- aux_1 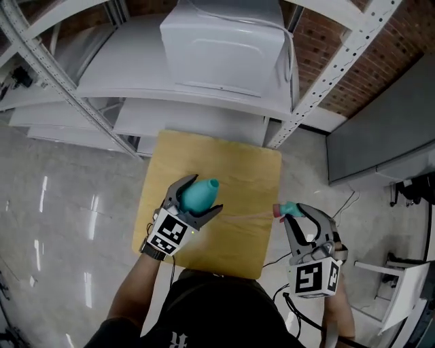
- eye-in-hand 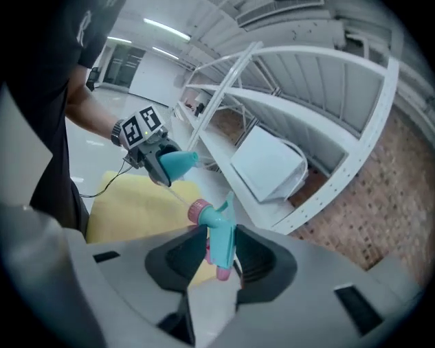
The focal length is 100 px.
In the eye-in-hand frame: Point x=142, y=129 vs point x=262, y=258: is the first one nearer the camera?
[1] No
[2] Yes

1

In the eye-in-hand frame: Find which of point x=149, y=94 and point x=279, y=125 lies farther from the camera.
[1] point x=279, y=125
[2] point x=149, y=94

2

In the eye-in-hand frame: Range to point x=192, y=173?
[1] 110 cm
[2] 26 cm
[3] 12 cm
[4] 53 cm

1

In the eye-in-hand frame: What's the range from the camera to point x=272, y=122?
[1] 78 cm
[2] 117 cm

1

